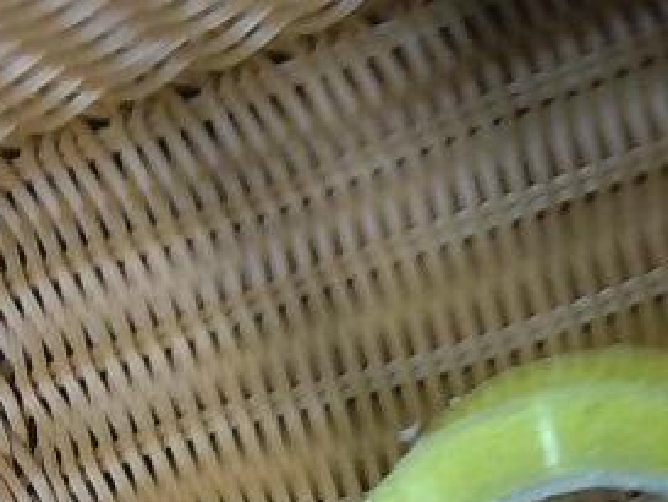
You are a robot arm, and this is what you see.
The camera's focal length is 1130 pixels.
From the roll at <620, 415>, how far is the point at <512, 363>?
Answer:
2.3in
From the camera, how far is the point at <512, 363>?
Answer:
10.0in
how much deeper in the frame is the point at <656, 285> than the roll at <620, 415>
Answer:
1.9in
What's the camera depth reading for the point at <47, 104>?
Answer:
10.3in
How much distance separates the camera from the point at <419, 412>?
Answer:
10.2in
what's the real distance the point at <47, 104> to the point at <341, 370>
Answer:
3.4in
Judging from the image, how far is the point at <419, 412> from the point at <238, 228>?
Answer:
2.3in
